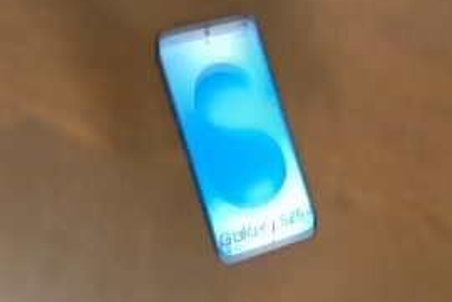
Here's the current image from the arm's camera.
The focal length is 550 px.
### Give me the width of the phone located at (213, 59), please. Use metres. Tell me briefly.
The real width of the phone located at (213, 59) is roughly 0.073 metres.

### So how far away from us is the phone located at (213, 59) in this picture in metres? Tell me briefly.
In this image, the depth of the phone located at (213, 59) is roughly 0.378 metres.

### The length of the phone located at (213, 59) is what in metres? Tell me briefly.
The object referred to as the phone located at (213, 59) is roughly 0.163 metres long.

